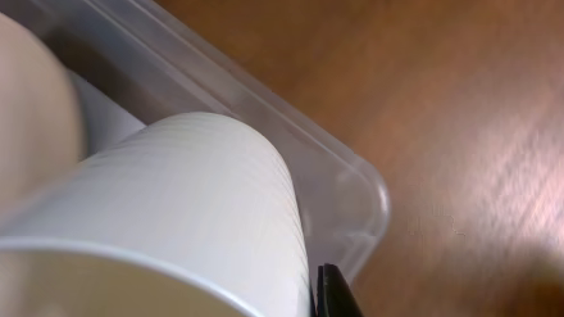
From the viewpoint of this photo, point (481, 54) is 0.394 meters away.
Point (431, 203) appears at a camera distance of 0.356 meters.
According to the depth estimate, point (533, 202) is 0.364 meters from the camera.
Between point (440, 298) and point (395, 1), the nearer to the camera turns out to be point (440, 298).
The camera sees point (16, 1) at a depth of 0.362 meters.
